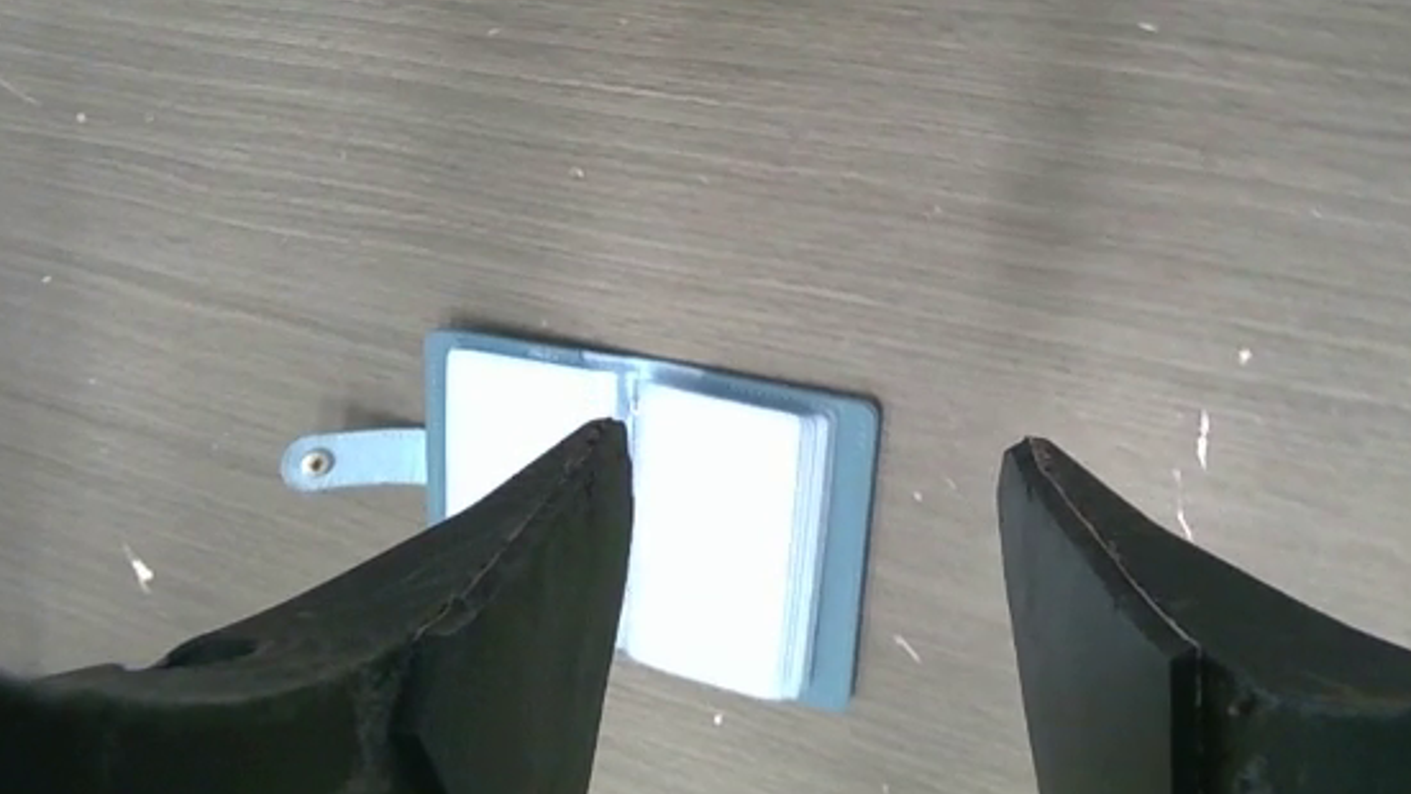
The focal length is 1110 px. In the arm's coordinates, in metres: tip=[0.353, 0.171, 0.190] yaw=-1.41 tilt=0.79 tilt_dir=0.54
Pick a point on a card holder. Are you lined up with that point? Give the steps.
Card holder: at (731, 523)
Going straight down, the gripper lands at: (1045, 291)
Error right in the image ~ -0.093 m
Error up in the image ~ -0.076 m
Image right, in the arm's axes = (cos(yaw), sin(yaw)) = (cos(-1.41), sin(-1.41)) = (0.160, -0.987)
Image up, in the arm's axes = (-sin(yaw), cos(yaw)) = (0.987, 0.160)
Move = error right * image right + error up * image up = -0.093 * (0.160, -0.987) + (-0.076) * (0.987, 0.160) = (-0.090, 0.080) m
New position = tip + move = (0.353, 0.171) + (-0.090, 0.080) = (0.263, 0.251) m
Length of the move = sqrt((-0.090)**2 + 0.080**2) = 0.120 m
Lined up (within 0.02 m)? 0.120 >= 0.02, so no
